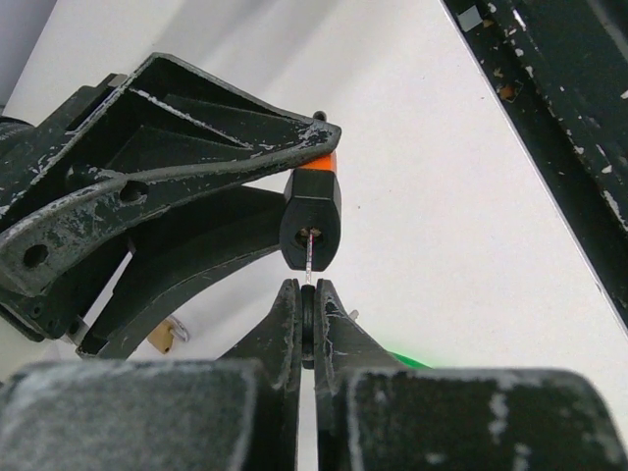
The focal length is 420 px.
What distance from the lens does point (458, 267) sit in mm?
276

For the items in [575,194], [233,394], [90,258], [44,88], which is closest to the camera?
[233,394]

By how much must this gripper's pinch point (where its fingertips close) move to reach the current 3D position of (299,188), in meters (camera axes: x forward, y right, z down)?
(0.003, -0.004, -0.035)

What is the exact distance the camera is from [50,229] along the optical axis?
11.8 cm

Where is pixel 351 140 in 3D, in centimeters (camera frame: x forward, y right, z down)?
(31.8, 2.9, -7.1)

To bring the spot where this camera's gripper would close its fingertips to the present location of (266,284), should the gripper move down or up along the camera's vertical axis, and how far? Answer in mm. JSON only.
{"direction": "down", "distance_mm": 26}

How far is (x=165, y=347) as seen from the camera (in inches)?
18.44

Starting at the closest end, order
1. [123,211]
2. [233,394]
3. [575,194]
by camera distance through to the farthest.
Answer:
1. [233,394]
2. [123,211]
3. [575,194]

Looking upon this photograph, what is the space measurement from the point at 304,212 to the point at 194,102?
6.6cm

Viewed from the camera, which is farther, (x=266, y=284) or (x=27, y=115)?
(x=27, y=115)

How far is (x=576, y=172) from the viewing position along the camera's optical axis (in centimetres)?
23.5

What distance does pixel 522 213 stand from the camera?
0.825 feet

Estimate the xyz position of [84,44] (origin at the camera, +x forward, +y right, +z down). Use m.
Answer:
(0.549, -0.299, -0.249)

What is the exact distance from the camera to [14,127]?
0.168m

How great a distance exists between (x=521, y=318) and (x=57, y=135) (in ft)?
0.837

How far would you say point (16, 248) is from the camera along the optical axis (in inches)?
4.38

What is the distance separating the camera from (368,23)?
0.303 meters

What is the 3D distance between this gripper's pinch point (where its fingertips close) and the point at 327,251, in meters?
0.020

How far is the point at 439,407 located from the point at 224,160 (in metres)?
0.135

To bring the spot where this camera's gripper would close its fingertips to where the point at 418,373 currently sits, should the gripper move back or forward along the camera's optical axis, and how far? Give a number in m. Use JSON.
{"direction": "back", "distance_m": 0.115}

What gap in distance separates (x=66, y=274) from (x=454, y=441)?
15.4 cm

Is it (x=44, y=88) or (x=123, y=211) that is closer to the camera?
(x=123, y=211)

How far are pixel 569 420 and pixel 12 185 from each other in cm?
14.3

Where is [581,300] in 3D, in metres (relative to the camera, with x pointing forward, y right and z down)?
(0.236, 0.151, 0.037)

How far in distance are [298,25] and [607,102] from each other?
0.753 ft

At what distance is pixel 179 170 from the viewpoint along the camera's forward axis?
14.0 centimetres
